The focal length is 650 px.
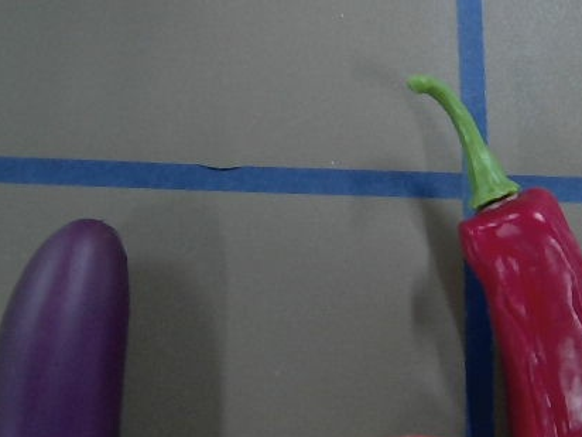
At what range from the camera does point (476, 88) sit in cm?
24.5

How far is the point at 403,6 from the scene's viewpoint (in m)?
0.253

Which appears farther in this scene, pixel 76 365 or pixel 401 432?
pixel 401 432

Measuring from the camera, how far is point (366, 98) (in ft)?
0.811

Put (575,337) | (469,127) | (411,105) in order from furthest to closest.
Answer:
(411,105) → (469,127) → (575,337)

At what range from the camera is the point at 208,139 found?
9.77 inches

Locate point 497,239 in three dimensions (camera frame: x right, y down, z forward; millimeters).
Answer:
(65, 7, 203)

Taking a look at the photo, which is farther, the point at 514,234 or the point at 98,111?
the point at 98,111

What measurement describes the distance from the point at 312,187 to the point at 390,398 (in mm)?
80

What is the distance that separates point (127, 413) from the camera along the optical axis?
23.3 centimetres

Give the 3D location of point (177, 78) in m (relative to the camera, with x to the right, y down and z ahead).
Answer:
(-0.044, -0.054, 0.253)

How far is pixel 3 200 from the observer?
0.249 metres

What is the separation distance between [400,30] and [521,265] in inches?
4.17

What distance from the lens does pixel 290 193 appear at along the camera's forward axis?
0.796ft

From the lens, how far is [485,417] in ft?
0.737

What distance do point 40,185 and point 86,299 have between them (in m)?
0.064

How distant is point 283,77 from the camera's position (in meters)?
0.250

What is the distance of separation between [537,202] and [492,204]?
0.014 m

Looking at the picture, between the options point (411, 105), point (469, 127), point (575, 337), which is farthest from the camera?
point (411, 105)

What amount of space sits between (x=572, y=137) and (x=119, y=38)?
0.590ft

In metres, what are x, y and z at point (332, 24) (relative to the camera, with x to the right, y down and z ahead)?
(0.016, -0.076, 0.253)

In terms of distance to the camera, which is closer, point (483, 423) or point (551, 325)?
point (551, 325)

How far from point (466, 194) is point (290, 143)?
0.069m
